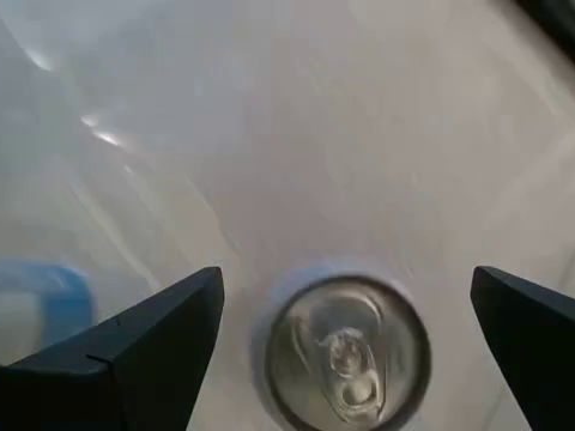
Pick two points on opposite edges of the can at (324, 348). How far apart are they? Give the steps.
True size ≈ 11.1 cm
Opposite edges: (258, 348), (429, 348)
Size in pixels = 429 − 258 = 171 px
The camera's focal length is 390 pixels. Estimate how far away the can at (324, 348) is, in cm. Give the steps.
Depth = focal length × true size ÷ size in pixels = 390 × 11.1 ÷ 171 = 25.3 cm
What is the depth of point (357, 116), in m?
0.28
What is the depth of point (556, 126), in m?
0.29
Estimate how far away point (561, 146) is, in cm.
29.0
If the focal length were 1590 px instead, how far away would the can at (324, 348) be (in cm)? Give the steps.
Depth = focal length × true size ÷ size in pixels = 1590 × 11.1 ÷ 171 = 103.2 cm
